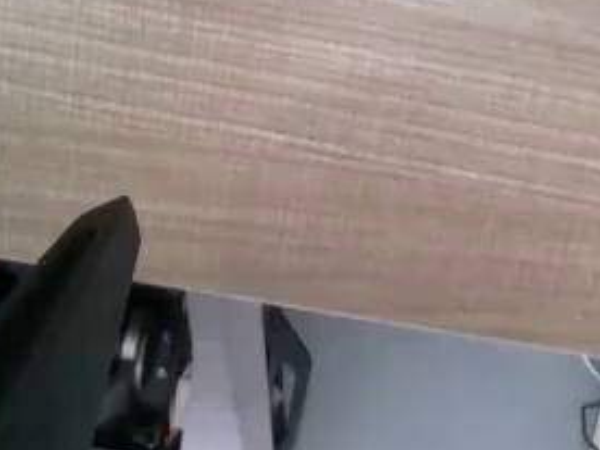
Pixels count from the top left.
Find which of pixel (316, 335) and pixel (283, 153) lies farther from the camera.
Answer: pixel (316, 335)
please estimate depth for pixel (422, 216)
Use millimetres. Leave out the unit.
Answer: 280
Answer this for the image: pixel (90, 298) closer to the camera than pixel (507, 3)? True or false?
Answer: true
Looking at this photo, what's the depth of pixel (161, 251), in millimetres? Leave out the unit.
Answer: 288
